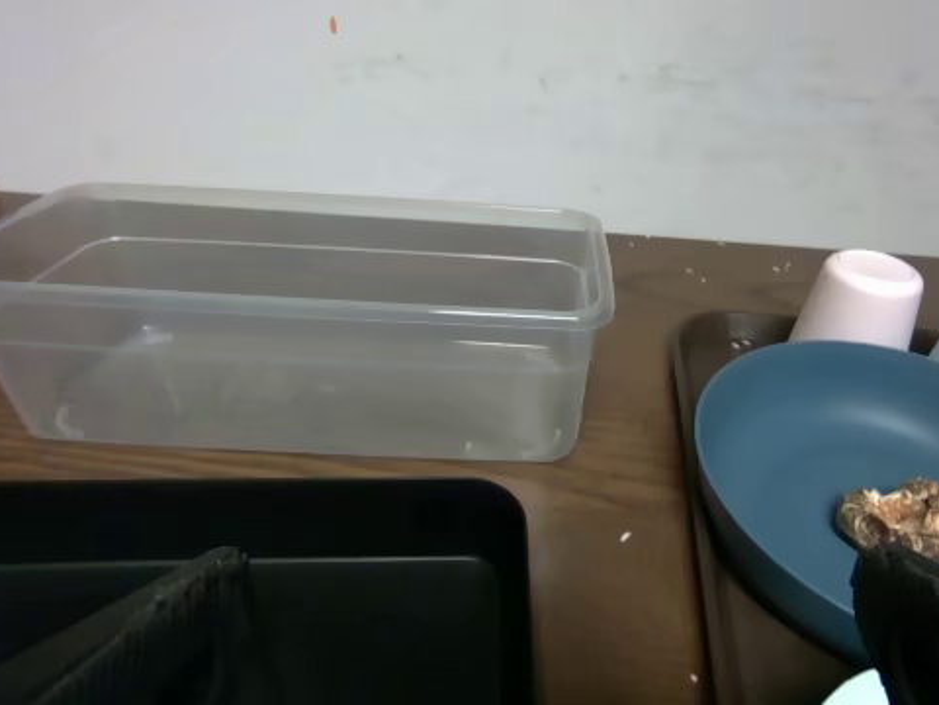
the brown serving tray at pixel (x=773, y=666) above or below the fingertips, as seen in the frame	Below
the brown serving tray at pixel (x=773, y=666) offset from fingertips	Right 8.6 cm; down 15.1 cm; forward 10.1 cm
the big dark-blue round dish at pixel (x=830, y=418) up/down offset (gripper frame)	Down 12.0 cm
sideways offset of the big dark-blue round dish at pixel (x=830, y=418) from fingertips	Right 15.5 cm
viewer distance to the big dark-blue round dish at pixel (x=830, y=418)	36.2 cm
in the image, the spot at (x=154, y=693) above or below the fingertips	Below
